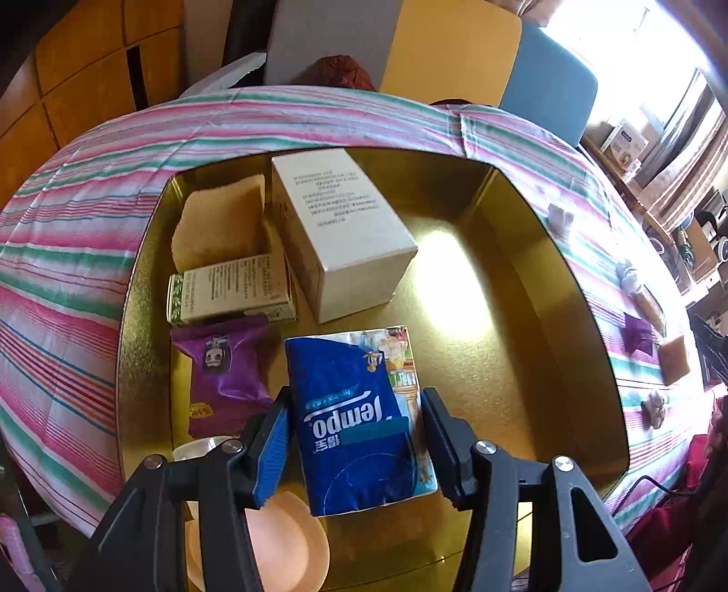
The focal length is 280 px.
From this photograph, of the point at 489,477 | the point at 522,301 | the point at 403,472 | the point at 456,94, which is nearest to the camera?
the point at 489,477

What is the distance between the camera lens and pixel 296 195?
0.134 meters

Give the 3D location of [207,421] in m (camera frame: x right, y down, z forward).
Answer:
(-0.071, 0.049, 0.112)

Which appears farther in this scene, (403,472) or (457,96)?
(457,96)

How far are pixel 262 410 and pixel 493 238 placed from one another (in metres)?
0.231

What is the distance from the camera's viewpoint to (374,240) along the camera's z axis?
128mm

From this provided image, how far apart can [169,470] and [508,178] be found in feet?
0.939

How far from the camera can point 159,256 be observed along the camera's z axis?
137mm

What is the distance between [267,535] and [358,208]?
0.523ft

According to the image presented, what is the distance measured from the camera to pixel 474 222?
0.237 metres

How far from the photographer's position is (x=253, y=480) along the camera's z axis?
2.61 inches

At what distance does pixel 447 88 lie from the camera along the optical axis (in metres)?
0.606

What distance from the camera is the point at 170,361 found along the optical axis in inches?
5.63

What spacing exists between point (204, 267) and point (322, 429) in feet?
0.348

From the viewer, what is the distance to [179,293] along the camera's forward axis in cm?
13.0

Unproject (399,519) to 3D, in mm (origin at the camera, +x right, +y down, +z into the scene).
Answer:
(23, 113, 127)

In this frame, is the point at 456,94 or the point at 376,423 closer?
the point at 376,423

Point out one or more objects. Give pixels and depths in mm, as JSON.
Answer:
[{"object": "green-white carton", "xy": [232, 292], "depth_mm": 133}, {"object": "purple snack packet", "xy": [225, 369], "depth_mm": 116}, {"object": "tan sponge", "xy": [219, 223], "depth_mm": 144}, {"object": "white box", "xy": [341, 232], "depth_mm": 127}, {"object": "peach disc", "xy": [282, 551], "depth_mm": 85}, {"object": "blue Tempo tissue pack", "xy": [360, 410], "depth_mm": 100}]
